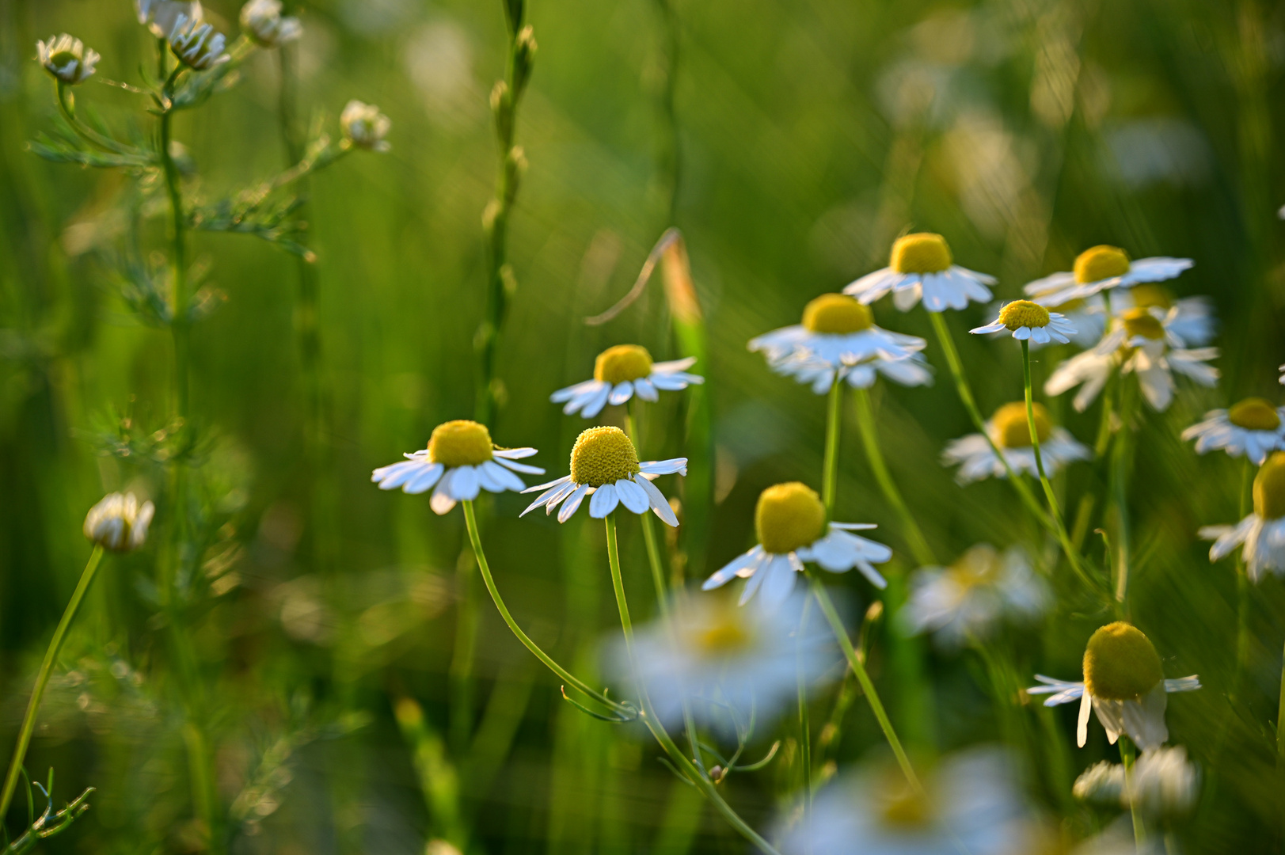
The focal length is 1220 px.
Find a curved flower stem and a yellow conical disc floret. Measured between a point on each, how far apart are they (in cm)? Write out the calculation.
Curved flower stem: pixel (865, 682), depth ≈ 12.8 cm
Yellow conical disc floret: pixel (1121, 663), depth ≈ 12.6 cm
Difference across the image ≈ 2.6 cm
Depth difference = 12.8 − 12.6 = 0.2 cm
Distance = √(difference across the image² + depth difference²) = √(2.6² + 0.2²) = 2.6 cm
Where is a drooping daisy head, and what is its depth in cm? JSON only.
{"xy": [458, 465], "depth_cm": 13.9}
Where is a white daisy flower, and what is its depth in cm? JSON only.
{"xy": [729, 659], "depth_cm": 12.6}
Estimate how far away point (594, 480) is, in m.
0.135
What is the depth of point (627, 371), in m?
0.163
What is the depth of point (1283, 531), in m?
0.138
